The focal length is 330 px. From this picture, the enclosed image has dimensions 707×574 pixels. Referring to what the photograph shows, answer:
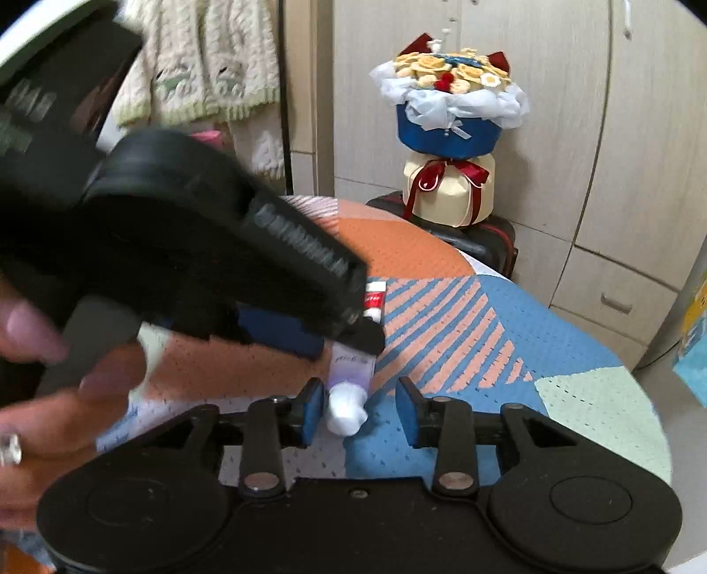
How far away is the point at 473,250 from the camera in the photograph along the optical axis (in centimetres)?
60.9

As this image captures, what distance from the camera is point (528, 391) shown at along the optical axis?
17.6cm

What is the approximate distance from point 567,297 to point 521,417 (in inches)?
33.56

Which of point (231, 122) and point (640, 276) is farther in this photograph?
point (231, 122)

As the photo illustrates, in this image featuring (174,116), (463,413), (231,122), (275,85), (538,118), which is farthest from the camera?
(231,122)

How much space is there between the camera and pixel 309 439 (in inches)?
3.83

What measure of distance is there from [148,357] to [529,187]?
796mm

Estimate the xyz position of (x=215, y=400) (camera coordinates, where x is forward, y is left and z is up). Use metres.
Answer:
(0.162, 0.077, -0.049)

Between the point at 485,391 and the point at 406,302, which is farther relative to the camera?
the point at 406,302

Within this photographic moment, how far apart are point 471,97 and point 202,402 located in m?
0.530

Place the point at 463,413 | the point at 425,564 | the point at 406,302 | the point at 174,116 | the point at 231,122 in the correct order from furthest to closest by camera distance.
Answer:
1. the point at 231,122
2. the point at 174,116
3. the point at 406,302
4. the point at 463,413
5. the point at 425,564

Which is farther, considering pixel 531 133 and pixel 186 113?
pixel 186 113

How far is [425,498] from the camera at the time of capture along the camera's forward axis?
0.053 metres

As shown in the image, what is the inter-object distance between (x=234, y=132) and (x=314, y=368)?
114.8 centimetres

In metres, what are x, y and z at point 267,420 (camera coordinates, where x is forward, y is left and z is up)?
(0.083, 0.024, -0.030)

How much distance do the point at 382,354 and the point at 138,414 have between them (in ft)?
0.496

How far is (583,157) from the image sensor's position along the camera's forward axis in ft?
1.802

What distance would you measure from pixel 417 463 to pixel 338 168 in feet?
3.057

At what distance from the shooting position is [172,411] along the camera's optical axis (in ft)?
0.508

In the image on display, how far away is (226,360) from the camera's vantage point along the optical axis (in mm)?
185

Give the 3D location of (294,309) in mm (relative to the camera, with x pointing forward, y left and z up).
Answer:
(104, 20, 0)

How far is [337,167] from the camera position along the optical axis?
0.922 meters

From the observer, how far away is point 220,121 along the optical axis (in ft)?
2.836
